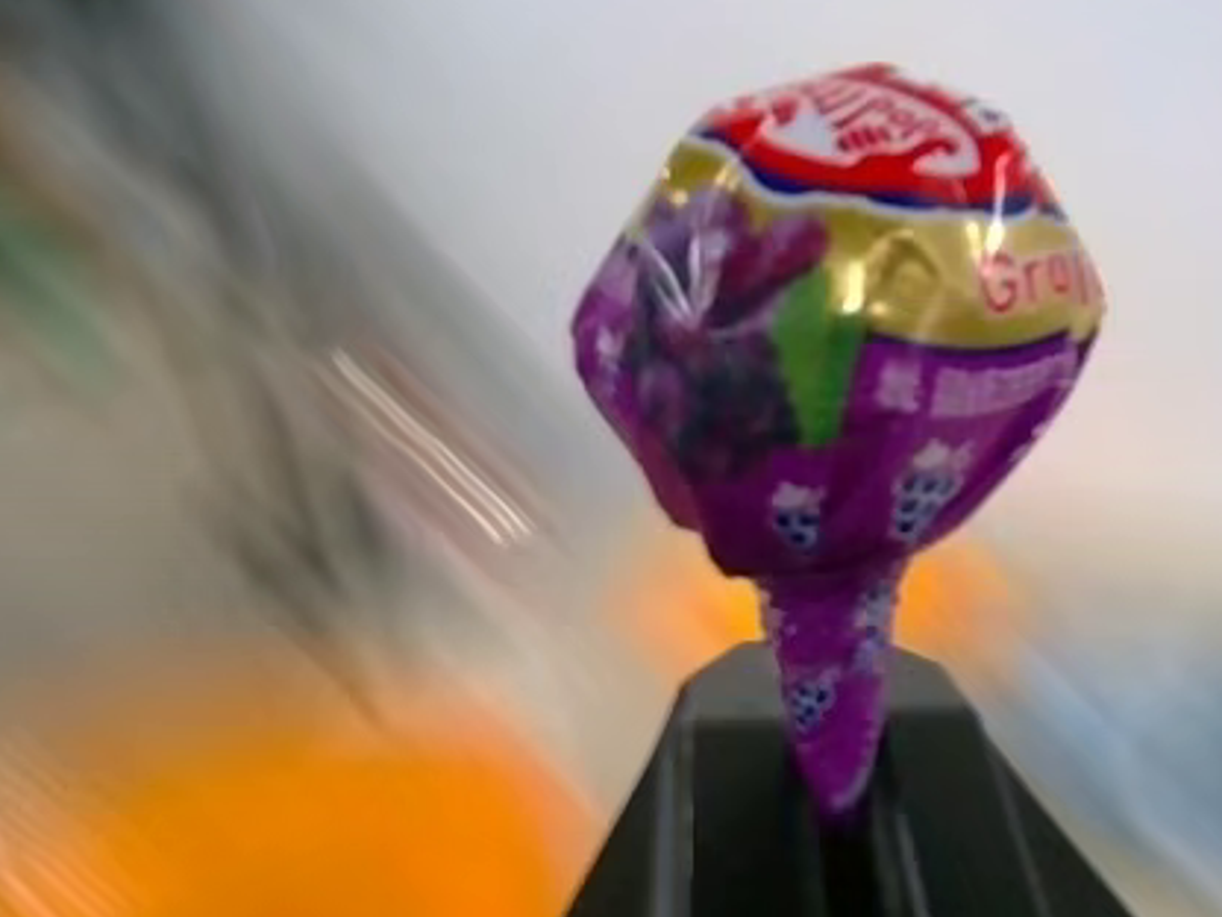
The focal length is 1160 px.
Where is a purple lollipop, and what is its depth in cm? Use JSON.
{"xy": [835, 360], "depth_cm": 6.3}
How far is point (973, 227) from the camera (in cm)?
6.6
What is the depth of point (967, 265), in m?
0.065
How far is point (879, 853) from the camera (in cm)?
6.6
